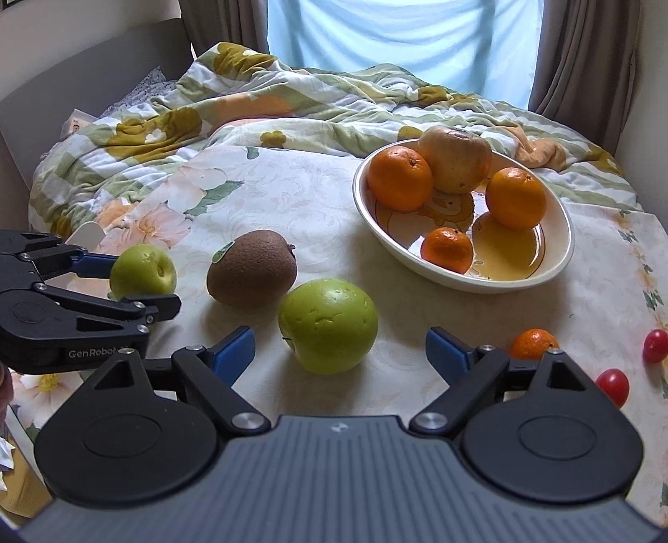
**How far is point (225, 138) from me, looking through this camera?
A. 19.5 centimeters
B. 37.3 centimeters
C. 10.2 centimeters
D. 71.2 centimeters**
D.

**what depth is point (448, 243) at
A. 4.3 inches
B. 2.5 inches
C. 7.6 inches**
C.

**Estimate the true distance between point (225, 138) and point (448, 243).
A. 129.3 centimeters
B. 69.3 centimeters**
B.

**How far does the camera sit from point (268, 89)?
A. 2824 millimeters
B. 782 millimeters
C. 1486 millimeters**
B.

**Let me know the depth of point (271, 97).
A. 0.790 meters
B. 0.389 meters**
A.

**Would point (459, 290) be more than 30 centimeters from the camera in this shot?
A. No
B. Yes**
A.

